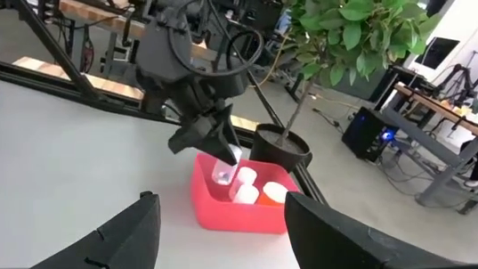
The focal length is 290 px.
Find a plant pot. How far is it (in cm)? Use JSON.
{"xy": [286, 156], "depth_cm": 54.5}
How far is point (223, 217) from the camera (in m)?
0.435
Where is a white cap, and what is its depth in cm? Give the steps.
Location: (248, 192)
Opposite edges: (236, 194), (258, 194)
Span in pixels = 258 − 236 = 22 px
Actual span ≈ 3.5 cm
Distance from the camera = focal length × actual span ÷ span in pixels = 290 × 3.5 ÷ 22 = 46.1 cm
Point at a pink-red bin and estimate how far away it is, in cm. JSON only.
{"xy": [222, 215], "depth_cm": 43.0}
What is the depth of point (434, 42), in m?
3.339
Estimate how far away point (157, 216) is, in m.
0.098
